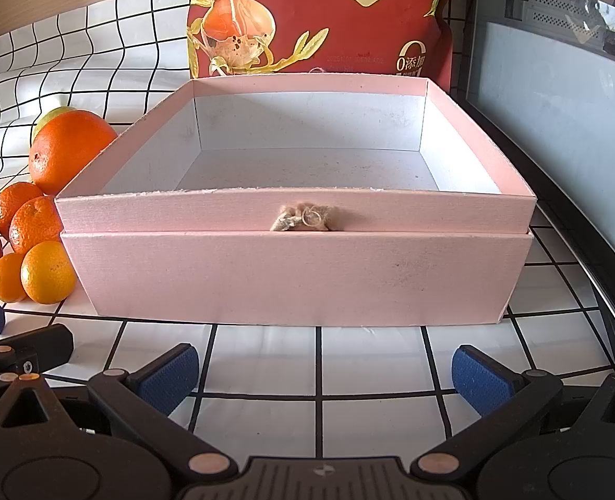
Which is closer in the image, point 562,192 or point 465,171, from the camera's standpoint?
point 562,192

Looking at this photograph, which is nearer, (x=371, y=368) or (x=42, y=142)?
(x=371, y=368)

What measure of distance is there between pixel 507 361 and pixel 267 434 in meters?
0.105

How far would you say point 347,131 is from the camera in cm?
30.8

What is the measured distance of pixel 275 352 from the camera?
6.33 inches

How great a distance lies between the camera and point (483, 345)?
0.516 ft

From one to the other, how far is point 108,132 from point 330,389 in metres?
0.236

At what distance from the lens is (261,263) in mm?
153

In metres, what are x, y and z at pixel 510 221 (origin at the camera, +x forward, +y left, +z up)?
(0.131, -0.076, 0.011)

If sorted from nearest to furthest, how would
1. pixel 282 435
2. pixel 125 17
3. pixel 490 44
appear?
pixel 282 435
pixel 490 44
pixel 125 17

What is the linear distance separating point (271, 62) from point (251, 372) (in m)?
0.250

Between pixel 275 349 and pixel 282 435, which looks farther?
pixel 275 349

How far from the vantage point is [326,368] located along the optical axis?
0.153 meters

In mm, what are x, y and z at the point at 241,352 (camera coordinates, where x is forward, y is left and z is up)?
(161, 28, -44)

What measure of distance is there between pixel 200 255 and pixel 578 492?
146mm

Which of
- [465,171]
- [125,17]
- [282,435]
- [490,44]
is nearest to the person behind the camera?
[282,435]

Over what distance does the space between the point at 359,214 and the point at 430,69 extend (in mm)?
219

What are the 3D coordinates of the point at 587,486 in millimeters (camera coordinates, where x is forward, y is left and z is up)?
(40, -43, -36)

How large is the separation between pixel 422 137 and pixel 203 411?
0.266 meters

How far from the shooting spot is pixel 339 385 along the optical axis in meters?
0.146

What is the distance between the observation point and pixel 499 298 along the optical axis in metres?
0.153

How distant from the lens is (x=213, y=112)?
0.305 meters

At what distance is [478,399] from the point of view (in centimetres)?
10.6
